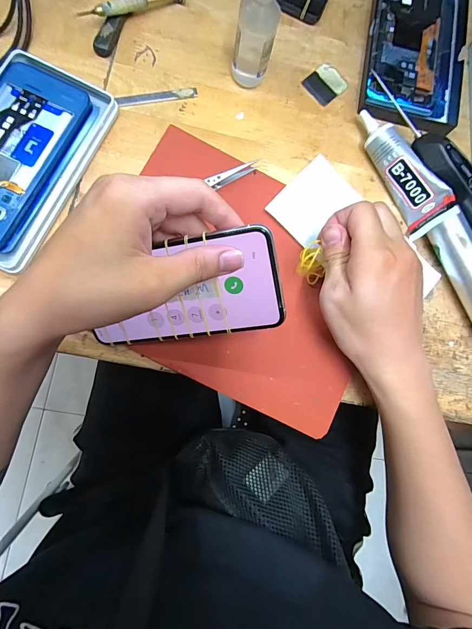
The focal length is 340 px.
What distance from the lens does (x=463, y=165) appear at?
318 mm

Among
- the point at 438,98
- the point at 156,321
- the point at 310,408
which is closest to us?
the point at 156,321

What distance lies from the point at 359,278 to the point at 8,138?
31.0 centimetres

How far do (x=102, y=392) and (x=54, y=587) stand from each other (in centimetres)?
21.0

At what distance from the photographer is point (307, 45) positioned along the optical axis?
0.356m

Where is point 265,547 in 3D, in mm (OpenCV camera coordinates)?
(27, 215, 315)

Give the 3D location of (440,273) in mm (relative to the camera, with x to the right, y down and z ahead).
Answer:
(204, -41, 339)

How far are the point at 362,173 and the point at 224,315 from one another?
8.72 inches

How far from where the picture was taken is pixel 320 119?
1.140 ft

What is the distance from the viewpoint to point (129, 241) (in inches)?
7.04

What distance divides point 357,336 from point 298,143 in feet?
0.685

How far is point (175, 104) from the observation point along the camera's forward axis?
1.076 ft

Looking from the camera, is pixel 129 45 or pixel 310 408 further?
pixel 129 45

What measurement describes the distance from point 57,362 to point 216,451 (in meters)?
0.805

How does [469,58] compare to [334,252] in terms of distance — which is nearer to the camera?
[334,252]

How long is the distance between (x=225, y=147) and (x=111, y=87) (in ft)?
0.391

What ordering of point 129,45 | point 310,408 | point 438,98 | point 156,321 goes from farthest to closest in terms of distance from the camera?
point 438,98 → point 129,45 → point 310,408 → point 156,321

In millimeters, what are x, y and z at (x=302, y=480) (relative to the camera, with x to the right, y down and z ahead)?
(69, 172, 353)

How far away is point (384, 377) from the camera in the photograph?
10.01 inches

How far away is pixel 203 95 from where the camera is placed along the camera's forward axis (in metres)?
0.333

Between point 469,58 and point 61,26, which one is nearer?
point 61,26

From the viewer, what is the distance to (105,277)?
0.578 feet

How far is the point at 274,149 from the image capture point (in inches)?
13.22
